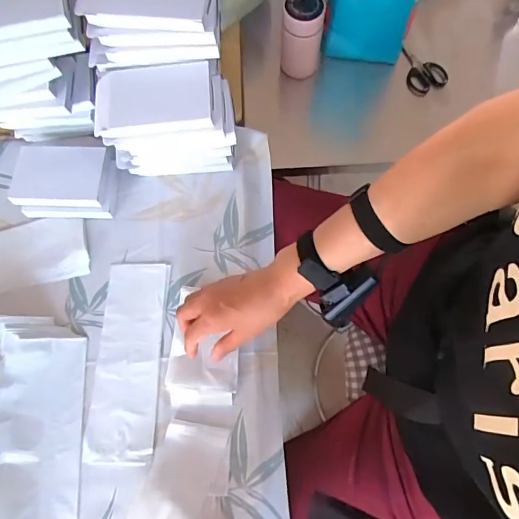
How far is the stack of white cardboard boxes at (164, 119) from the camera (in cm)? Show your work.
Opposite edges: (94, 119), (234, 119)
True size ~ 19.2 cm
Size in pixels = 234 - 94 = 140 px
Focal length ~ 420 px
Depth = focal length * true size / size in pixels = 420 * 19.2 / 140 = 57.6 cm
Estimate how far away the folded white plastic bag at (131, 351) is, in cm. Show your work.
Opposite edges: (135, 264), (116, 464)
True size ~ 26.1 cm
Size in pixels = sqrt((135 - 116)**2 + (464 - 264)**2) = 201 px
Depth = focal length * true size / size in pixels = 420 * 26.1 / 201 = 54.5 cm
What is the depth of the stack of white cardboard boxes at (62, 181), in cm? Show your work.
Opposite edges: (11, 181), (117, 181)
True size ~ 15.1 cm
Size in pixels = 117 - 11 = 106 px
Depth = focal length * true size / size in pixels = 420 * 15.1 / 106 = 59.8 cm
